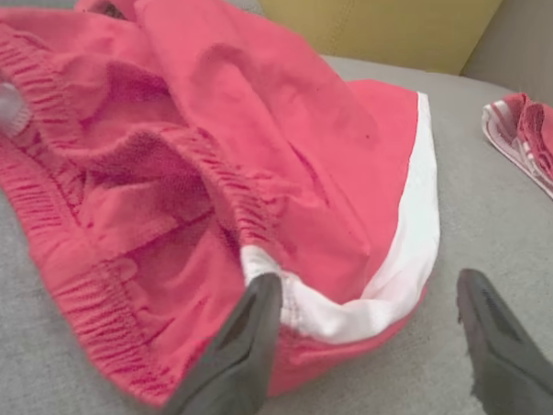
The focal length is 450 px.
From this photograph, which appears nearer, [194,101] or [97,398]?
[97,398]

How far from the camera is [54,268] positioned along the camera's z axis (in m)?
0.145

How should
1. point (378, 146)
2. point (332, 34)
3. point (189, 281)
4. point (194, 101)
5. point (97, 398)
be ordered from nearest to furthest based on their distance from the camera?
point (97, 398)
point (189, 281)
point (194, 101)
point (378, 146)
point (332, 34)

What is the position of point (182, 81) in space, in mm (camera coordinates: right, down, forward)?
(-38, -52, 202)

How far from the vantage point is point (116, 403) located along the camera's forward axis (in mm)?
139

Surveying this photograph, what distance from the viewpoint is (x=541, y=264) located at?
0.827 feet

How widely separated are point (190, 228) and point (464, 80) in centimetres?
46.6

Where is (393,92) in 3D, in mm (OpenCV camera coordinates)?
(84, -82, 318)

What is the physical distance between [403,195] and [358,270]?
0.093 m

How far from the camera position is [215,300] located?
15.5 cm

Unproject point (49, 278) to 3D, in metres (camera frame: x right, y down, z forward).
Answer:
(-0.065, 0.021, 0.144)

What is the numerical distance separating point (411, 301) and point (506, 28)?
67.8 centimetres

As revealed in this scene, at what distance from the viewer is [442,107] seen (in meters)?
0.396

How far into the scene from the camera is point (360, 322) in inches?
5.63

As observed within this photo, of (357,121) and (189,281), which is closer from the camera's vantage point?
(189,281)

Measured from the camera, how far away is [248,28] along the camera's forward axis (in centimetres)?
26.1

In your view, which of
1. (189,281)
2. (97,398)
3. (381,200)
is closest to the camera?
(97,398)

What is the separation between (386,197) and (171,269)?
121mm

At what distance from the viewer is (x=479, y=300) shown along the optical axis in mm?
87

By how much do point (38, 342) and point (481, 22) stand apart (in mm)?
716

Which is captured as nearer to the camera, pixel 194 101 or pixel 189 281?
pixel 189 281

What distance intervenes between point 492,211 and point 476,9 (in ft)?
1.575

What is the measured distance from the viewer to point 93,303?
0.141 meters
